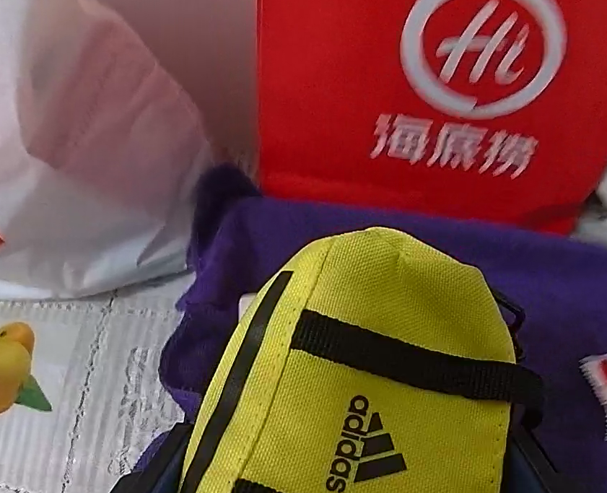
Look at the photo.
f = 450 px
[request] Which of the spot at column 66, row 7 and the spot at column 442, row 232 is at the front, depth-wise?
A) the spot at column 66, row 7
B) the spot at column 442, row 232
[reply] A
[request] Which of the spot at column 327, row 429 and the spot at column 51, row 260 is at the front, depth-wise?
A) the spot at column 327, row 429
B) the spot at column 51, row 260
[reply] A
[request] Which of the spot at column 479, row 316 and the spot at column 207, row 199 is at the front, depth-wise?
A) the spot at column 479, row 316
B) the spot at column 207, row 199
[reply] A
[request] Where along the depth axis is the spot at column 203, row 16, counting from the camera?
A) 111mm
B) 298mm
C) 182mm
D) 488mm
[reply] B
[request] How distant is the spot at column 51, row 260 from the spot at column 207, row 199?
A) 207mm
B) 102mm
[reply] B
